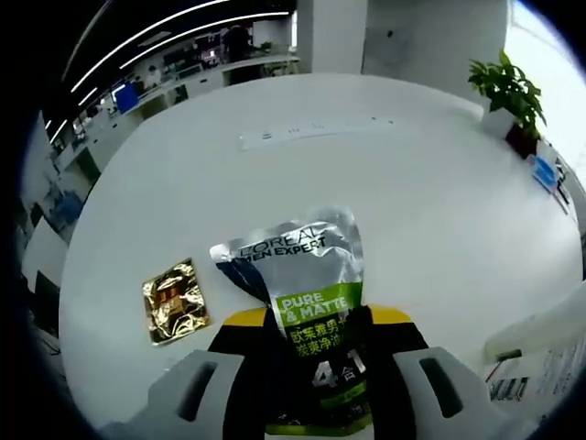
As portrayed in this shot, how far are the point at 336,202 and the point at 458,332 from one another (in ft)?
0.535

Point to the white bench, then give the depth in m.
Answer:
(439, 201), 0.186 m

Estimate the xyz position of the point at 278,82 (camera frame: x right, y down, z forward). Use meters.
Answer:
(-0.112, -0.479, 0.517)

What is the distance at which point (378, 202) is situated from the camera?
0.600 feet

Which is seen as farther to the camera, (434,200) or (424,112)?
(424,112)

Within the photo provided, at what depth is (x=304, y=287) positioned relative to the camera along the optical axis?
0.102 meters

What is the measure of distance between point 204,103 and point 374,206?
59.4 cm

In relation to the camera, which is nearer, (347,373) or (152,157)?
(347,373)

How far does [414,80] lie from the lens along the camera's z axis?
67.27 inches

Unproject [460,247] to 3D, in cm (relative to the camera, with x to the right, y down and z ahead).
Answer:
(14.8, 2.2, 15.1)

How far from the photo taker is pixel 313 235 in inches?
4.76

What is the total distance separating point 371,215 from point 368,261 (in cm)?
4.7

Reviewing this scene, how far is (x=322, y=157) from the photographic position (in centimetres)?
22.7

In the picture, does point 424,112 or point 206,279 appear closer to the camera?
point 206,279

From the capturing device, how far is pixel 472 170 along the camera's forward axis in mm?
234

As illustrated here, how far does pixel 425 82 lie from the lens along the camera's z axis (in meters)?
1.590

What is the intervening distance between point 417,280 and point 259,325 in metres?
0.121

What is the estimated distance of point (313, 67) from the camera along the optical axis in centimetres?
174.3
